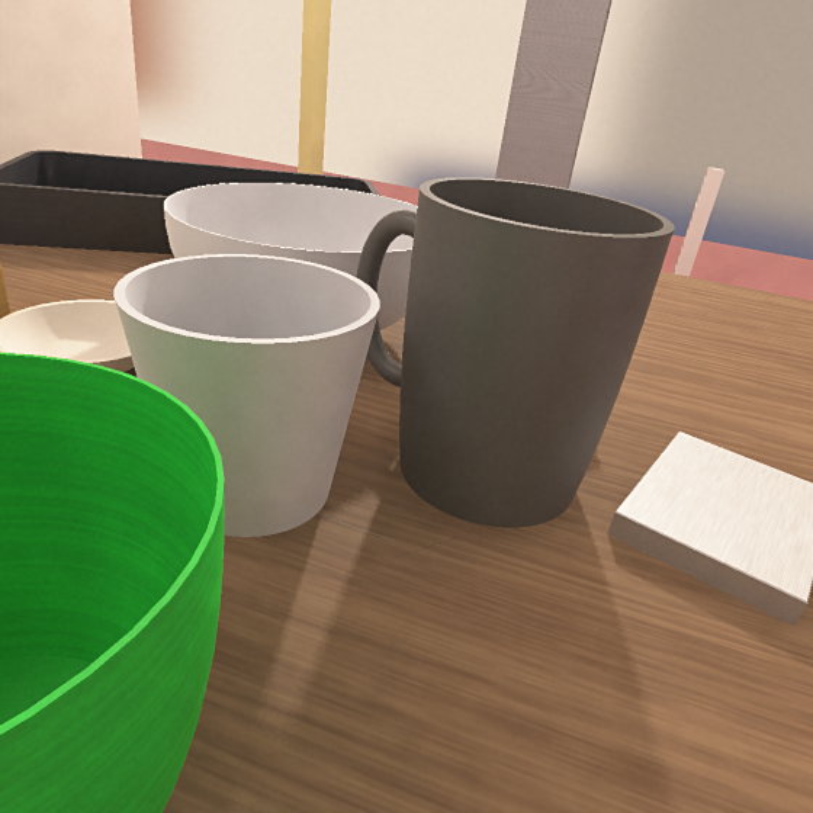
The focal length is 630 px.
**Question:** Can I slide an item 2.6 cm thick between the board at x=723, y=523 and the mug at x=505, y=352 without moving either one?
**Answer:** No

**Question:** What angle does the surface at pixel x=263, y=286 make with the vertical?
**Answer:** 9 degrees

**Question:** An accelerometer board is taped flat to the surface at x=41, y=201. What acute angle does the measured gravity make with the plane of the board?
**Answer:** 0 degrees

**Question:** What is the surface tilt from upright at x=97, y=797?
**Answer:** 6 degrees

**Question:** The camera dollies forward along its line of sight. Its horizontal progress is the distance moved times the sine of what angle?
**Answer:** 61 degrees

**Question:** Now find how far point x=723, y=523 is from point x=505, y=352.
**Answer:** 11.7 cm

